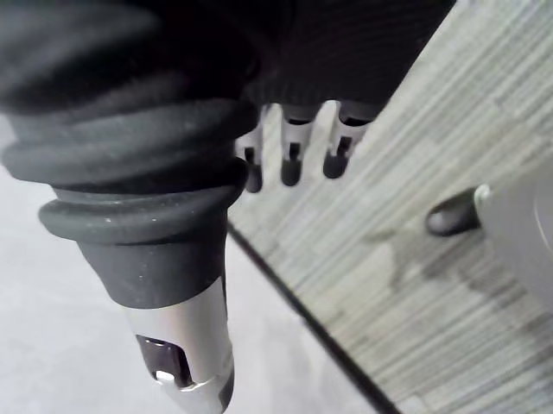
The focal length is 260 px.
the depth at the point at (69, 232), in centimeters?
5 centimeters
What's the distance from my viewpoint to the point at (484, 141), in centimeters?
45 centimeters
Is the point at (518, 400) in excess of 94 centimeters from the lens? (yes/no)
no
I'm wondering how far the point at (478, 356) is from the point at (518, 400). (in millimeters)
89 millimeters
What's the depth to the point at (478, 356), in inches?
18 inches
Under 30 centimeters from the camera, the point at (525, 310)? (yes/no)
no
